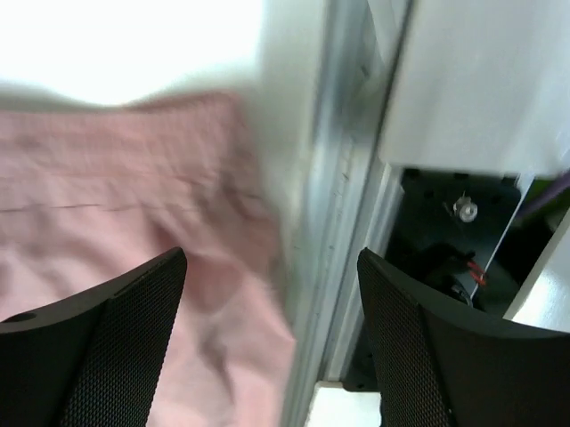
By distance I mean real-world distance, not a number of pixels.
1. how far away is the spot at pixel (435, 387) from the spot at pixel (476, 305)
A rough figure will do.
0.21 m
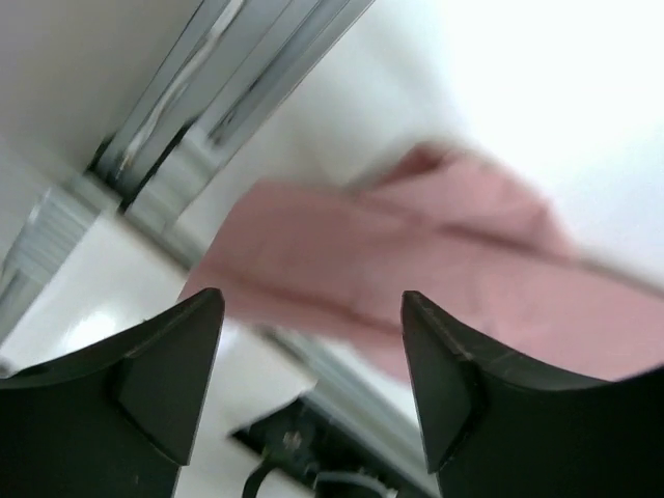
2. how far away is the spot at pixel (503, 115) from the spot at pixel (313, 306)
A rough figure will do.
0.13 m
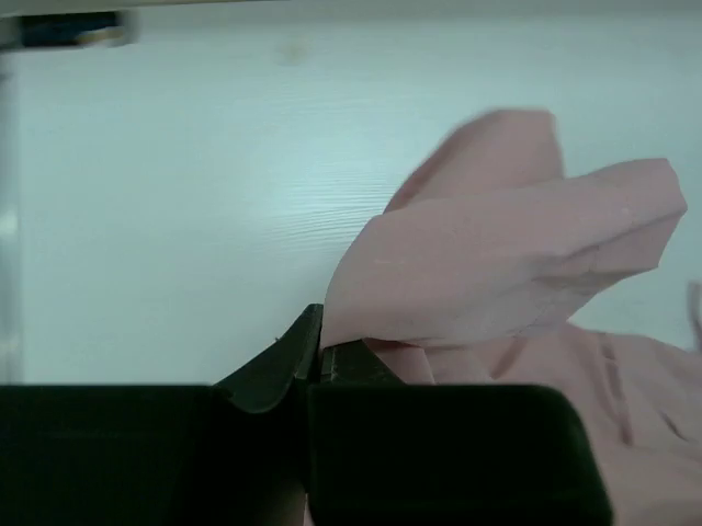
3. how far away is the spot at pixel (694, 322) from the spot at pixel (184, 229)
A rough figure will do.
0.49 m
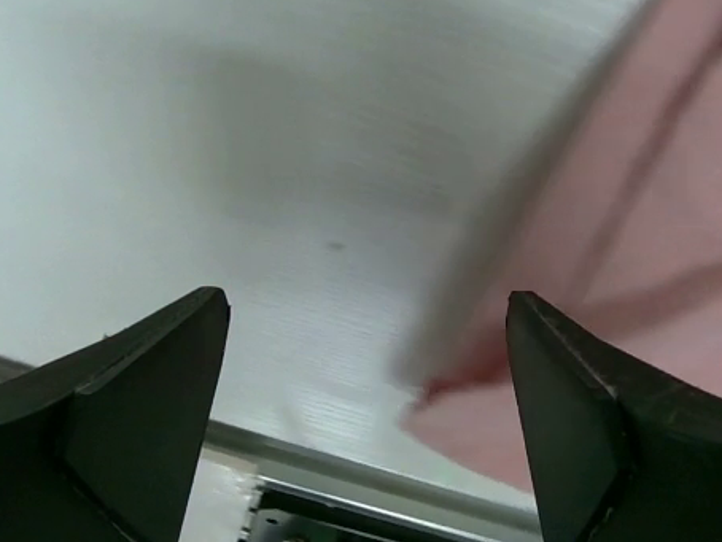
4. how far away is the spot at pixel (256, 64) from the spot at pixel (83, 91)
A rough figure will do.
0.06 m
